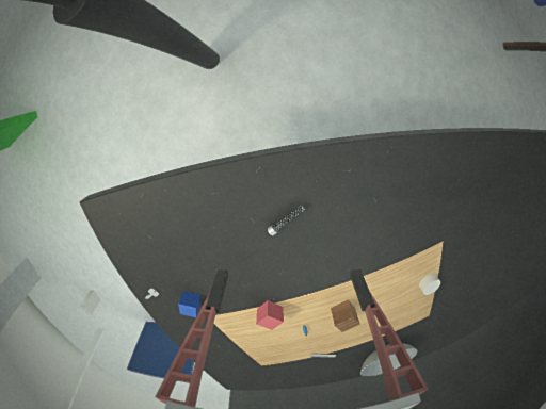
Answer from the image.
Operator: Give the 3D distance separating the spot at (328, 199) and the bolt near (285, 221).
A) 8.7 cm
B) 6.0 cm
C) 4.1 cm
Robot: B)
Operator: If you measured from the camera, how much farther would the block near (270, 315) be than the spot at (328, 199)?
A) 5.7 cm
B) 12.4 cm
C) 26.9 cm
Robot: A)
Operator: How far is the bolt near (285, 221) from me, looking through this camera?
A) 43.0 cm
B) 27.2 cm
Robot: B)
